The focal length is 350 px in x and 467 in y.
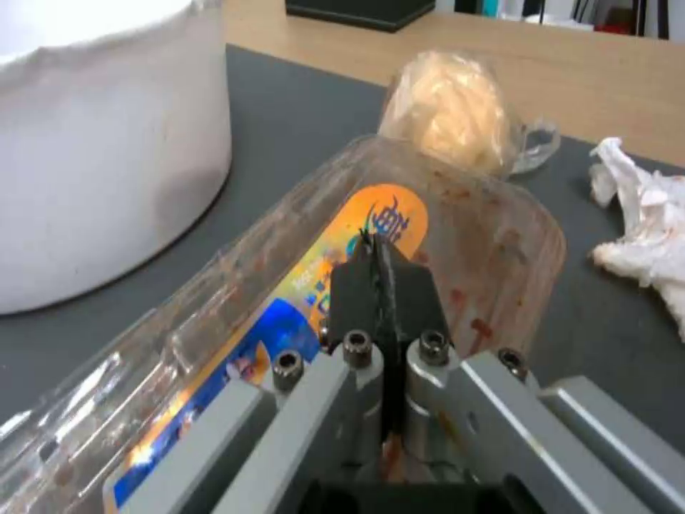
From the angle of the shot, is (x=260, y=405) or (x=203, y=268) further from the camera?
(x=203, y=268)

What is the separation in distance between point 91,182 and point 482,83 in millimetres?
204

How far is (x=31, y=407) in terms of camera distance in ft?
0.49

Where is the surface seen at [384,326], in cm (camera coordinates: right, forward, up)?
(1.2, 10.4, -1.6)

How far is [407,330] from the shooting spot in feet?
0.33

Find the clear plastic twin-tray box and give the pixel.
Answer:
(300, 300)

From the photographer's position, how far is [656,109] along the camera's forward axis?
283 millimetres

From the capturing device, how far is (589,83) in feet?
1.06

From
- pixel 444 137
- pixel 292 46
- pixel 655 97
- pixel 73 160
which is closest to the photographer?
pixel 73 160

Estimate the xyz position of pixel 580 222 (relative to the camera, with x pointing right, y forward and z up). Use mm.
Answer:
(138, 201, 14)

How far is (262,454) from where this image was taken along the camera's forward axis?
6.2 centimetres

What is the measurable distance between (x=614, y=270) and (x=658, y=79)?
250 millimetres

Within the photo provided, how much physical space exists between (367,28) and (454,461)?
479 millimetres

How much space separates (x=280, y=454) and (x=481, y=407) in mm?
43

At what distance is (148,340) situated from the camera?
16.3 cm

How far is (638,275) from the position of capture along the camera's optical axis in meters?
0.17

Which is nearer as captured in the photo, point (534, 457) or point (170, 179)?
point (534, 457)

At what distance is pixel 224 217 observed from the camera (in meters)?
0.23
